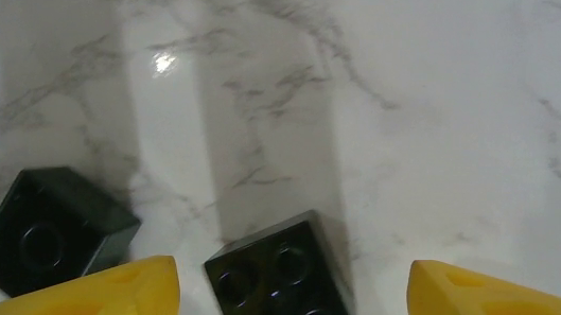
### What's the fingertip-to-target distance if the target is the black lego brick seen at (281, 291), in millimeters? No need to be exact. Format: JSON
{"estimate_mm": 10}

